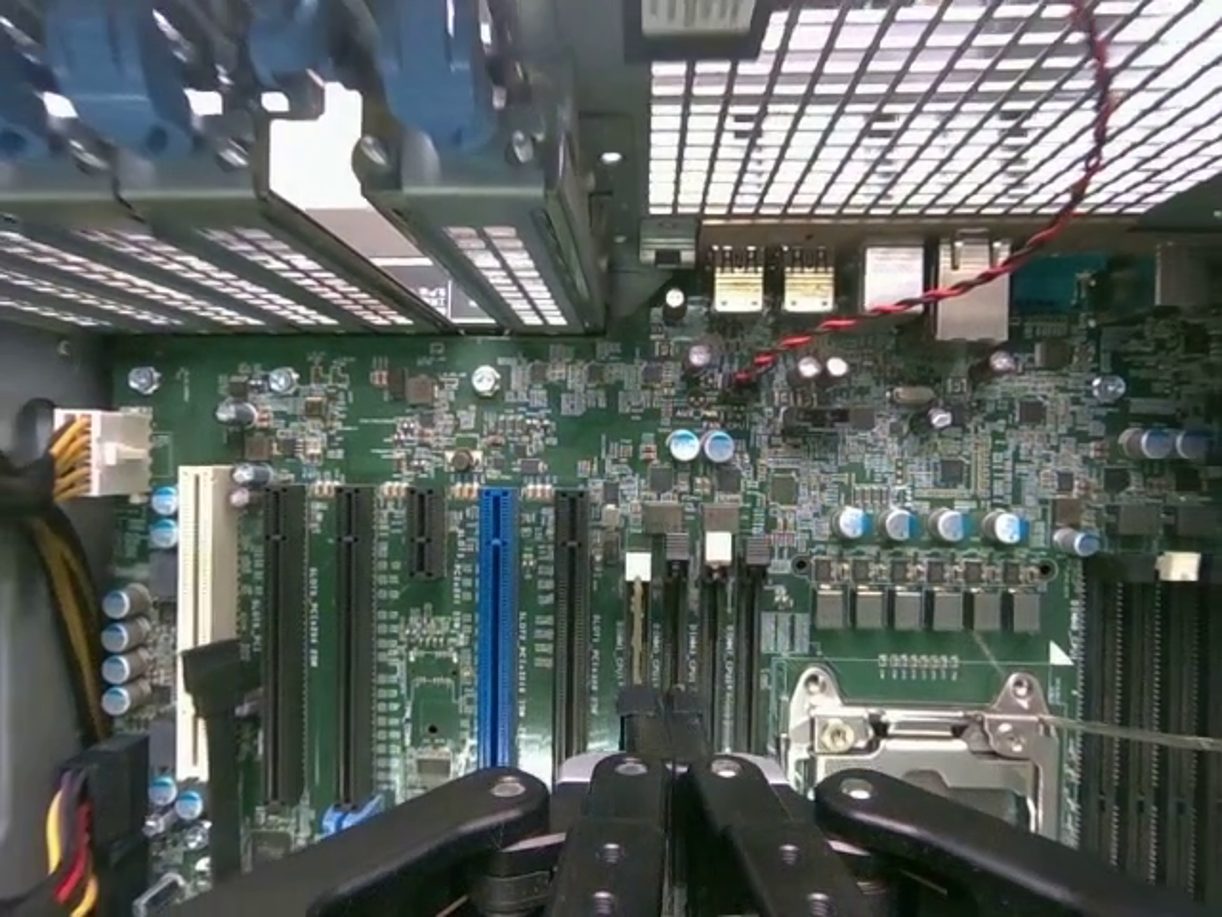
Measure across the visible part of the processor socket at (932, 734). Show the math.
Actual span: about 7.4 cm
Opposite edges: (790, 709), (1059, 758)
Apparent span = sqrt((1059 - 790)^2 + (758 - 709)^2) = 273 px
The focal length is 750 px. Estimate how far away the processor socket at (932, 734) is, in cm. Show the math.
Depth = focal length * actual span / apparent span = 750 * 7.4 / 273 = 20.3 cm
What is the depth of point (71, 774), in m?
0.194
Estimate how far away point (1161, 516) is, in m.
0.202
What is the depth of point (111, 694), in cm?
20.9
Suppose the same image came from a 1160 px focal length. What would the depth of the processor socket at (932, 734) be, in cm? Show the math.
Depth = focal length * actual span / apparent span = 1160 * 7.4 / 273 = 31.4 cm
